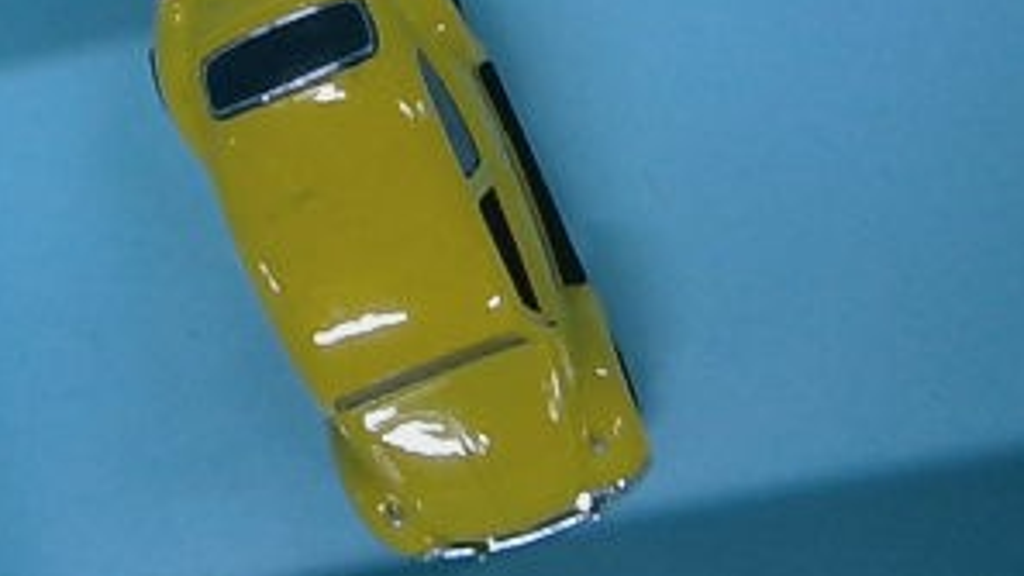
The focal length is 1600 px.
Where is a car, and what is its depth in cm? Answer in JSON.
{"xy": [332, 91], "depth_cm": 22.1}
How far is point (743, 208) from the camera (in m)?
0.252
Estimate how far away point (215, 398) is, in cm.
27.1
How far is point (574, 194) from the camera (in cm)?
25.6
